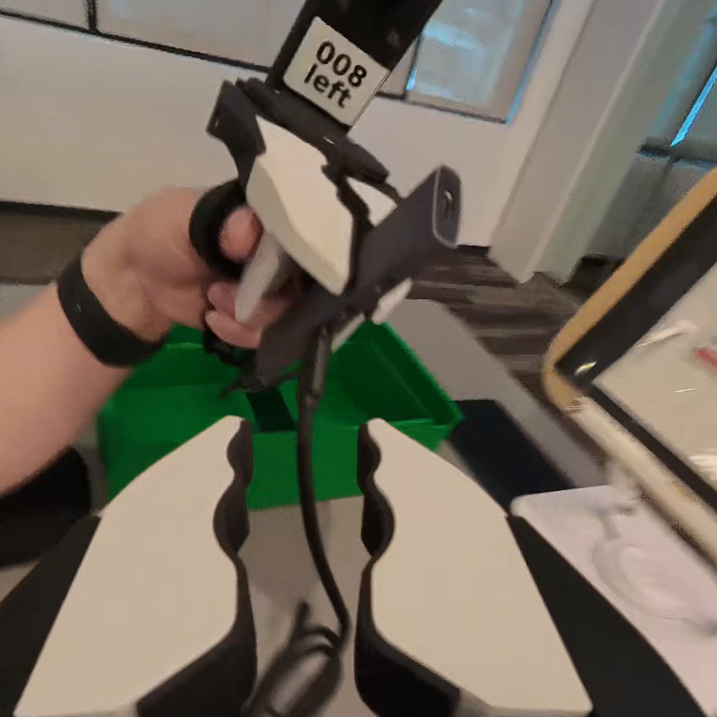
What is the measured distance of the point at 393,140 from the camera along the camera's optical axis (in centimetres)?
314.7

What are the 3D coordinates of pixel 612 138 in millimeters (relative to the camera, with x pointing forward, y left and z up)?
(3408, -1415, 1189)

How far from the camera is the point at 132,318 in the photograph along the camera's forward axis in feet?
0.905

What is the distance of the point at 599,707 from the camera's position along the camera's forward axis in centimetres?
5.9

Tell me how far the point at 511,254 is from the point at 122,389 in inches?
134.48

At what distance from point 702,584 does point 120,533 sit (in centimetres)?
58.1

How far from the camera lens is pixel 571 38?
3268 millimetres

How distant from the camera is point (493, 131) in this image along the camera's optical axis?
11.077 feet

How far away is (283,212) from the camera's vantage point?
16.4cm

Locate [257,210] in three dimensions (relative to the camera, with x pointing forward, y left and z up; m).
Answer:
(0.175, 0.034, 0.045)

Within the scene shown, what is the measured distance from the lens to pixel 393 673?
64mm

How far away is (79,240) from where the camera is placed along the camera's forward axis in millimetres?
2433

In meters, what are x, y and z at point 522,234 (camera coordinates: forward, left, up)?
(3.577, -0.997, 0.720)

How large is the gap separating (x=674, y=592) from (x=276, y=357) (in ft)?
1.542

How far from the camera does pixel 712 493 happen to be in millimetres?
365
